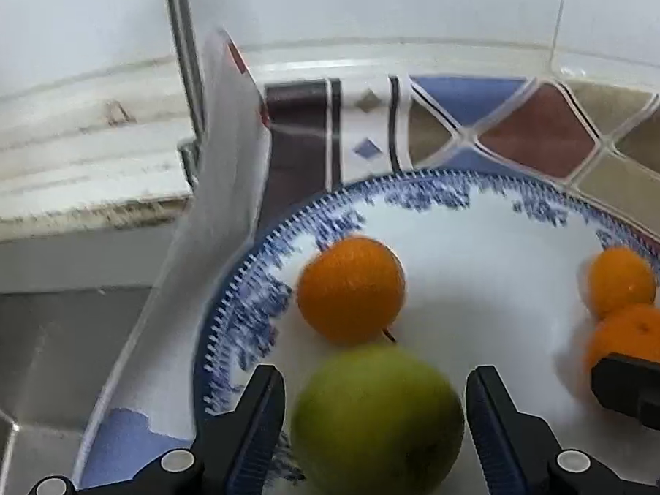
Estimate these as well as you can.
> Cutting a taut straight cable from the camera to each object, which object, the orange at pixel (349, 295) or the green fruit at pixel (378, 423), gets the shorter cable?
The green fruit.
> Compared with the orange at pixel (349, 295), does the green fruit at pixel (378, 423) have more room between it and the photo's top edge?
Yes.
